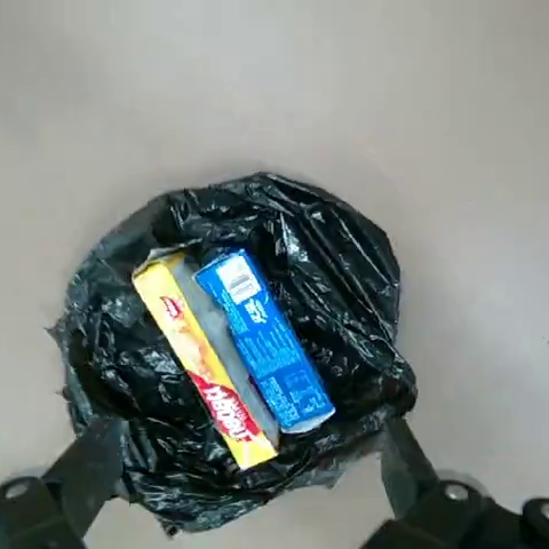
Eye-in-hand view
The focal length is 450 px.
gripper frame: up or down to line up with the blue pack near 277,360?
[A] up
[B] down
B

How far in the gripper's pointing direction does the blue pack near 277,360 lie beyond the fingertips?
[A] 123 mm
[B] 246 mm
B

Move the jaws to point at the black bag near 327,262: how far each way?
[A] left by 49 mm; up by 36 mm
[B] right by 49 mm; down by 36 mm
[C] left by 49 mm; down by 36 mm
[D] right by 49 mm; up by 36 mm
D

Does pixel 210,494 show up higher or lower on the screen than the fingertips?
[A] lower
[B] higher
A

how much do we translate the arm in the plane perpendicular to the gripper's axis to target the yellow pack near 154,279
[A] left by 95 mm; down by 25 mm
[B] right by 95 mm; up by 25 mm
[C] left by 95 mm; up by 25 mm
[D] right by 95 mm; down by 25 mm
C

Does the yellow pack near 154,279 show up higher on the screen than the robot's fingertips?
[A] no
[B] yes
B

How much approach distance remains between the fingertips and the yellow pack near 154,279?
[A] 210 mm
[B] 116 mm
A

